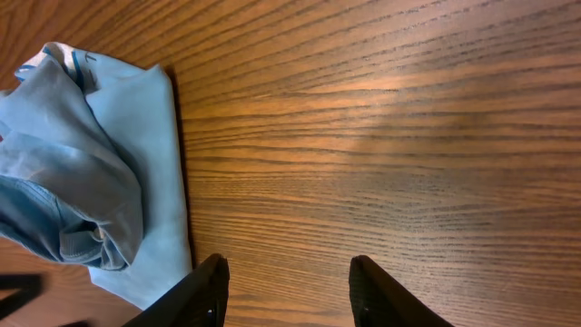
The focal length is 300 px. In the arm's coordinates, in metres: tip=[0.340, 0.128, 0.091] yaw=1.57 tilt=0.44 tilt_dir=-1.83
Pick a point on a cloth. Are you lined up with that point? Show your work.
Cloth: pixel (95, 103)
Going straight down, the gripper lands at: (355, 172)
Offset right in the picture ≈ -0.206 m
Offset up in the picture ≈ 0.033 m
Picture right, in the arm's axes = (cos(yaw), sin(yaw)) = (cos(1.57), sin(1.57)) = (0.001, 1.000)
Picture up, in the arm's axes = (-sin(yaw), cos(yaw)) = (-1.000, 0.001)
Move = offset right × picture right + offset up × picture up = -0.206 × (0.001, 1.000) + 0.033 × (-1.000, 0.001) = (-0.033, -0.206) m
Target = tip + move = (0.340, 0.128) + (-0.033, -0.206) = (0.307, -0.078) m
Length of the move = √((-0.033)² + (-0.206)²) = 0.209 m
Lined up (within 0.02 m)? 0.209 ≥ 0.02, so no
